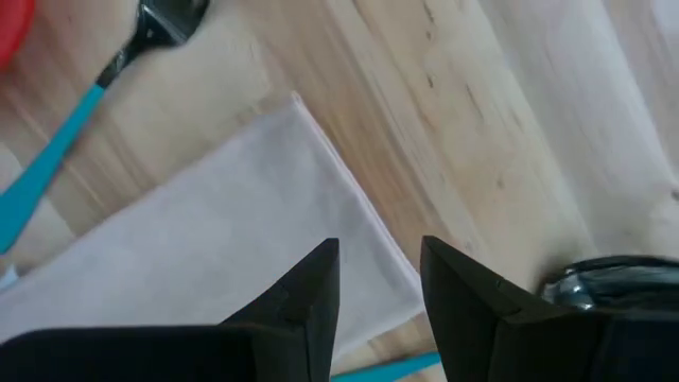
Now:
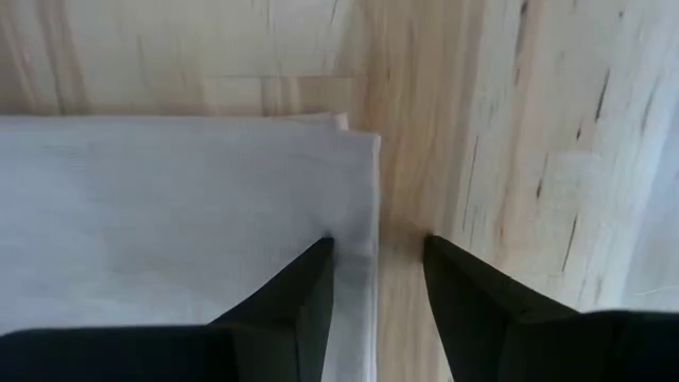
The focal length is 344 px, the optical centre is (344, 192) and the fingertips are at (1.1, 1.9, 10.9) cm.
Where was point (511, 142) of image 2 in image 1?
[396, 66]
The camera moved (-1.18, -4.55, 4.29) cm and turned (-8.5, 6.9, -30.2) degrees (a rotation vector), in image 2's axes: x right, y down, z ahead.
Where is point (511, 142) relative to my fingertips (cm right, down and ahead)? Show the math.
Same point in image 1: (396, 66)
Lens distortion: small
Without the rotation = (396, 66) rotated by (8.5, -6.9, 30.2) degrees = (429, 46)
Parallax in y = 46 - 142 = -96 px
Pixels from centre = 46 - 192 = -146 px
Depth = (focal length * move down - pixels from centre * move ahead) / parallax = (344 * (-4.55) - (-146) * 4.29) / (-96) = (-1565.2 - (-626.34)) / (-96) = -938.86 / (-96) = 9.8 cm
Right of the camera = (x - centre x) * depth / focal length = (511 - 344) * 9.8 / 344 = 4.8 cm
Down from the camera = (y - centre y) * depth / focal length = (142 - 192) * 9.8 / 344 = -1.4 cm
Offset = (right, down, depth) - fingertips = (4.8, -1.4, 9.8) - (1.1, 1.9, 10.9) = (3.7, -3.3, -1.1) cm
Between the fingers? no
